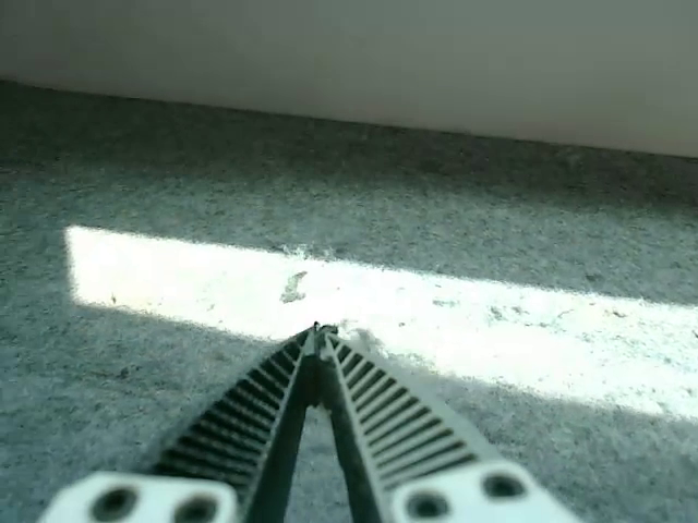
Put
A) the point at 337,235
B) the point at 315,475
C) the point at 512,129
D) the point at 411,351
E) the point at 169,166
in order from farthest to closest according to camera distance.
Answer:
the point at 512,129 → the point at 169,166 → the point at 337,235 → the point at 411,351 → the point at 315,475

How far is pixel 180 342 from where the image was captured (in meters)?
0.258

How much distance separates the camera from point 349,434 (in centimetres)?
9.6

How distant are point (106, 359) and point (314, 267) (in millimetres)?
124

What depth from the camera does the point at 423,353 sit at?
26.0cm

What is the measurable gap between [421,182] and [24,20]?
38.6cm

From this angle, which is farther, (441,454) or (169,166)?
(169,166)

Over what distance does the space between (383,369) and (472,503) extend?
41 mm

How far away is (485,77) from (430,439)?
38.8 cm

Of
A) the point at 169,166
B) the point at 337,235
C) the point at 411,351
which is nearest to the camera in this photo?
the point at 411,351

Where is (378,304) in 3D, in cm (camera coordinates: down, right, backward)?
(2.5, 1.7, -28.5)

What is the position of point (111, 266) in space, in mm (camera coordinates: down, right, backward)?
(3, -143, -298)

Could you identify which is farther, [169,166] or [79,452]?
[169,166]

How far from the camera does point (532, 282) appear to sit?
0.996 feet

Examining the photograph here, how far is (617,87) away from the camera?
40.4cm

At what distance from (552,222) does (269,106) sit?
26.9cm

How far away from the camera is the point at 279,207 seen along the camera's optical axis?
13.78 inches

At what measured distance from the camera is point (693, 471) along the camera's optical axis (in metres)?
0.217

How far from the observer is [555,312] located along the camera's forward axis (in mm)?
287

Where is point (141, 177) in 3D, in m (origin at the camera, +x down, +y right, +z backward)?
(-0.063, -0.156, -0.371)

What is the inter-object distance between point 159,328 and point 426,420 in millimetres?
208

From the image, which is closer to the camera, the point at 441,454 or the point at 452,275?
the point at 441,454

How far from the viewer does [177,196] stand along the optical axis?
0.355 metres
